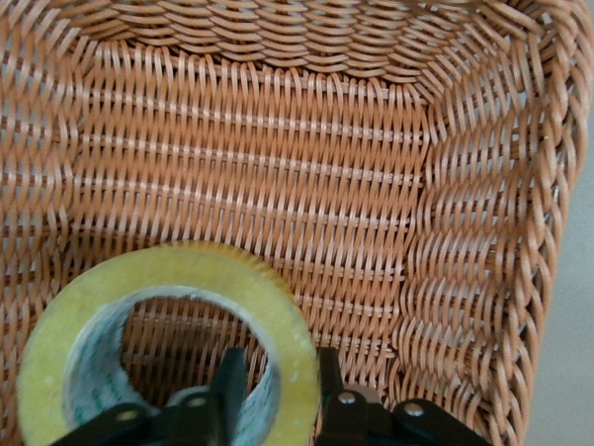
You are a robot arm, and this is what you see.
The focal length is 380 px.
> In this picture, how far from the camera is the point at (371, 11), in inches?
Close to 6.4 in.
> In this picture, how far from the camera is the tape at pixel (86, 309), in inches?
Close to 5.8 in.
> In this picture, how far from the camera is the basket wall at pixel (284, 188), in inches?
Close to 7.8 in.
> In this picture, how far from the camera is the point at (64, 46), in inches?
Close to 7.2 in.
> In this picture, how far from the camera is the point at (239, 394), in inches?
Close to 5.9 in.
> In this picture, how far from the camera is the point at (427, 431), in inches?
Close to 3.8 in.
